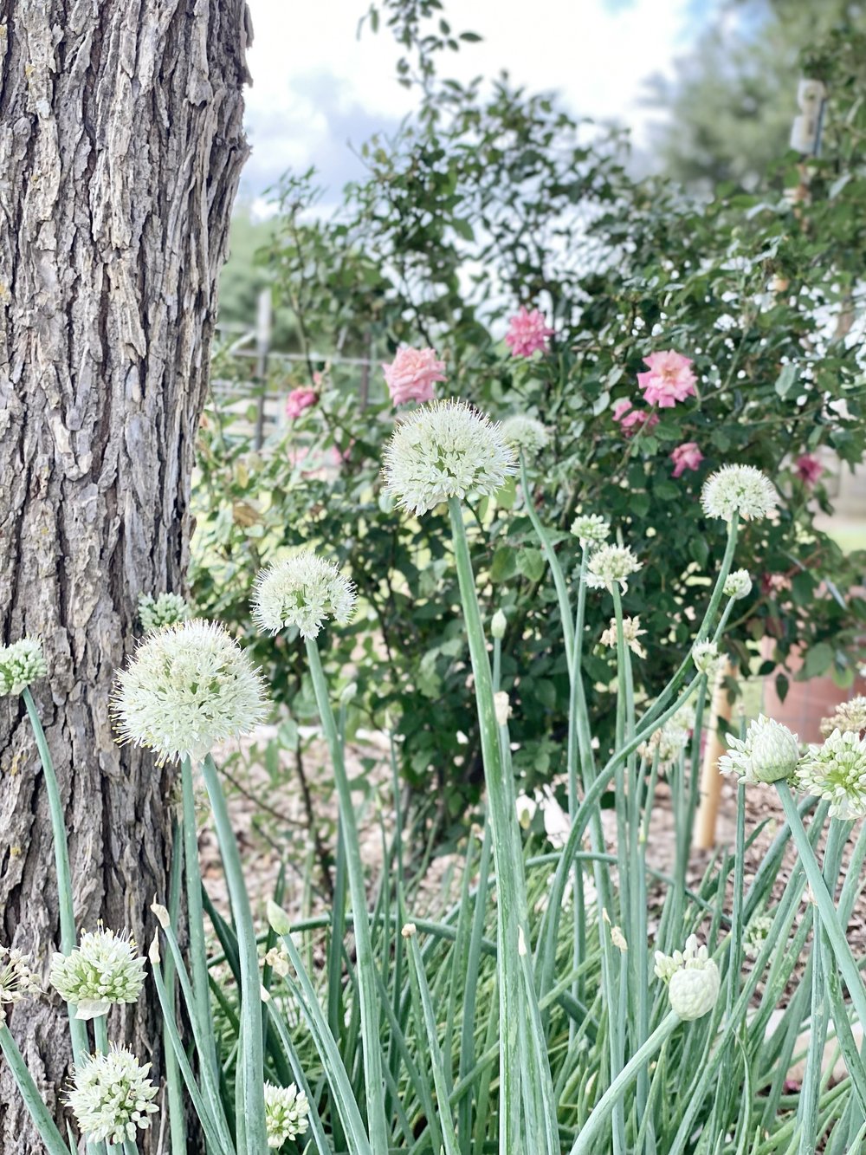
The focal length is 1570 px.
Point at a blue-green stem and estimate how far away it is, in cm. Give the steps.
Position in the image: (59, 867)
Endpoints: (28, 687), (83, 1058)
Apparent size = √((83 − 28)² + (1058 − 687)²) = 375 px
Physical size ≈ 17.2 cm
Depth = focal length × physical size ÷ apparent size = 1570 × 17.2 ÷ 375 = 72.0 cm
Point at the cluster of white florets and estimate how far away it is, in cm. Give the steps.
Position in the image: (187, 692)
Endpoints: (114, 717), (253, 669)
Apparent size = √((253 − 114)² + (717 − 669)²) = 147 px
Physical size ≈ 6.1 cm
Depth = focal length × physical size ÷ apparent size = 1570 × 6.1 ÷ 147 = 65.1 cm
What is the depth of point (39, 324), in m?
0.85
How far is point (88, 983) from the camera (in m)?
0.68
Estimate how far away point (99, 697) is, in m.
0.85
